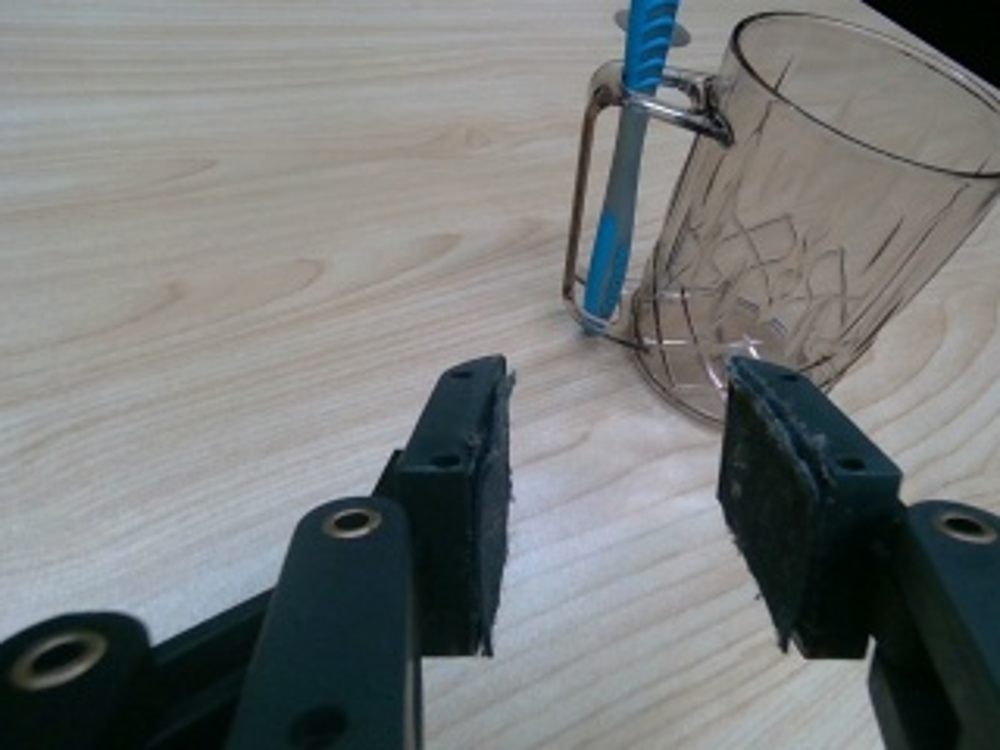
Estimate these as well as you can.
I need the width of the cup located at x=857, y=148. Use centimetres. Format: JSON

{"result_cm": 8.0}

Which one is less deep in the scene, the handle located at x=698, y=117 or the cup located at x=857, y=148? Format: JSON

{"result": "cup"}

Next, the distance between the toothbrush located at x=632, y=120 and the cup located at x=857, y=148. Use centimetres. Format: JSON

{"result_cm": 5.6}

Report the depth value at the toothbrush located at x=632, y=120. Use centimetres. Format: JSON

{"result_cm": 17.2}

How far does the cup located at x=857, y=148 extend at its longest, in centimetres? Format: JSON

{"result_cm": 11.7}

